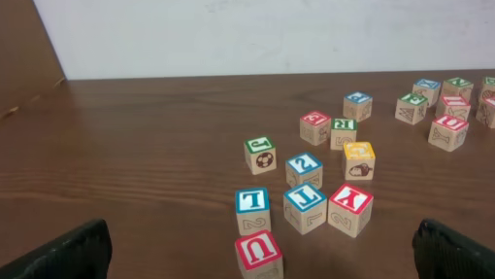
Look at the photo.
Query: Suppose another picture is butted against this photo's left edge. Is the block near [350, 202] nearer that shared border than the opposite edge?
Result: no
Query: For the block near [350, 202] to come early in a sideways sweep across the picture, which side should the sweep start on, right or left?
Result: right
